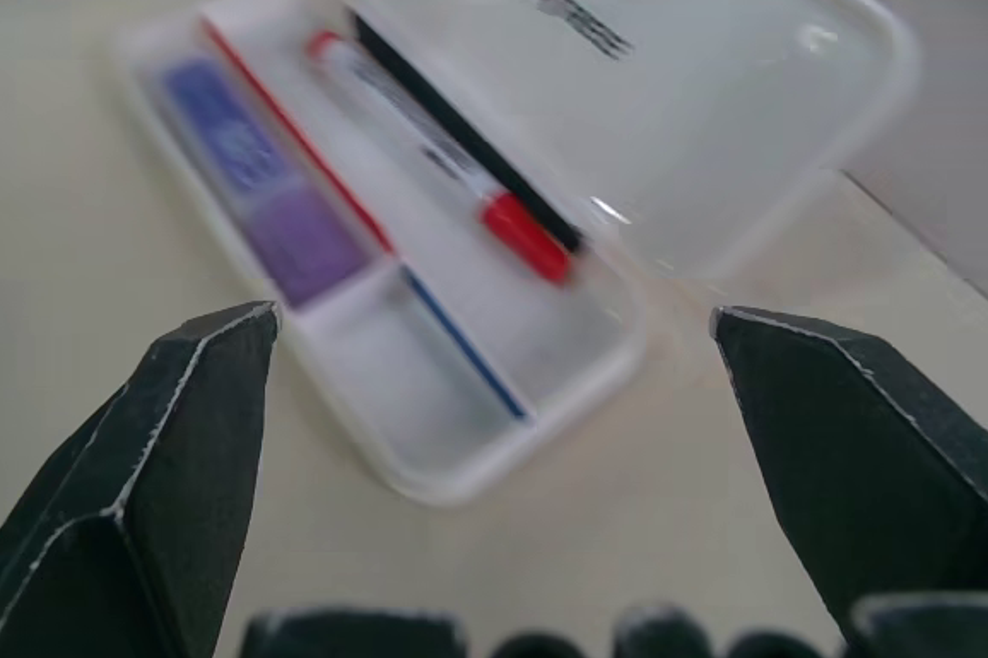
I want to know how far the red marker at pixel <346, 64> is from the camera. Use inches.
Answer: 10in.
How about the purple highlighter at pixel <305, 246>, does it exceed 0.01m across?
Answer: Yes.
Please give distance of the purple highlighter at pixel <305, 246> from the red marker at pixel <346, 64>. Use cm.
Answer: 8cm.
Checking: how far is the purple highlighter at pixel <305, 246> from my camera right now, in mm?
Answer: 200mm.
